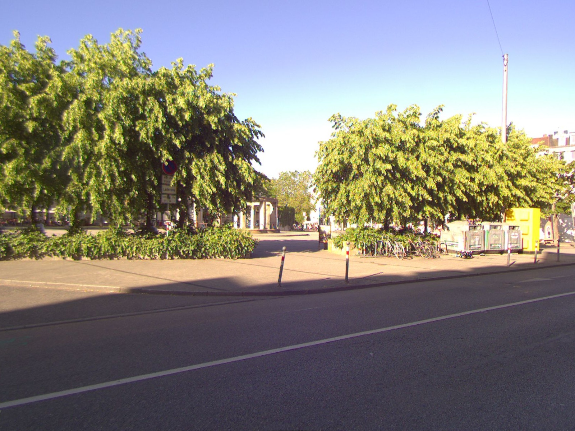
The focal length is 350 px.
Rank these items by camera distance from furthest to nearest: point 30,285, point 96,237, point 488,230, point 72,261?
point 488,230
point 96,237
point 72,261
point 30,285

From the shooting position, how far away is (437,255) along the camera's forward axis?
614 inches

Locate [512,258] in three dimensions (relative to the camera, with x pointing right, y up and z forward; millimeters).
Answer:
(9677, -1796, 14913)

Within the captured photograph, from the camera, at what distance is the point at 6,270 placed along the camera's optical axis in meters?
9.74

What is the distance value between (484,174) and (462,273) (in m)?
8.67

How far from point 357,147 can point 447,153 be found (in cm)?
532

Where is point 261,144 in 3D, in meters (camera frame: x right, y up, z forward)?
(-1.08, 2.90, 15.03)

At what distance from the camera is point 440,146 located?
53.8ft

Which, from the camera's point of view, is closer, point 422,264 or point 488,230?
point 422,264

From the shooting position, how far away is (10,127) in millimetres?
12524

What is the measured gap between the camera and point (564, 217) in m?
36.2

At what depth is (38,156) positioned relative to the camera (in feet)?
40.3

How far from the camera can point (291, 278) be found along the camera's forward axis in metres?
9.52

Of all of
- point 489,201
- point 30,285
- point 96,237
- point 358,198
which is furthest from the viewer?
point 489,201

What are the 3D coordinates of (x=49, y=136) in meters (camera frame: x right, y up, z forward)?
(-8.03, 2.57, 12.26)

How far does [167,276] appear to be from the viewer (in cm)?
948

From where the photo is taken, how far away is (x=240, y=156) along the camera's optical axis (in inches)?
609

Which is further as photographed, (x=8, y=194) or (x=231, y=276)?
(x=8, y=194)

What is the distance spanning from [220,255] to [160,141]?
4700mm

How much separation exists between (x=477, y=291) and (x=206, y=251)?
31.8 feet

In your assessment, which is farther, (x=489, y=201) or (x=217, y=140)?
(x=489, y=201)

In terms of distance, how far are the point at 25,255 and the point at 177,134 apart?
6664 mm

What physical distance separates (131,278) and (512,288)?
30.5 ft
